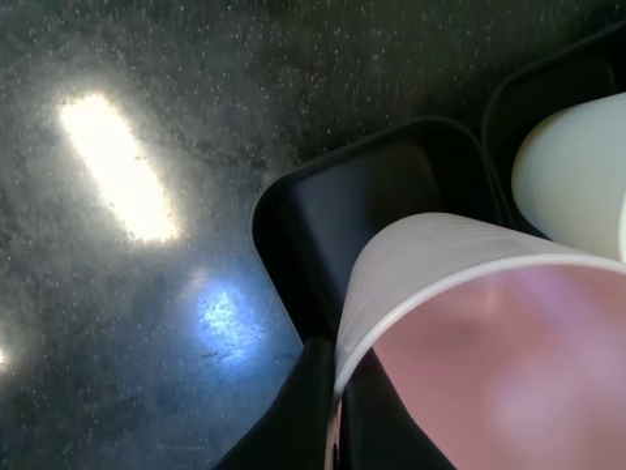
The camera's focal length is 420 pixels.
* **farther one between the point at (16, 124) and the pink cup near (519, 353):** The point at (16, 124)
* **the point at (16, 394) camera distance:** 200 millimeters
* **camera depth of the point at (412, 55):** 180 millimeters
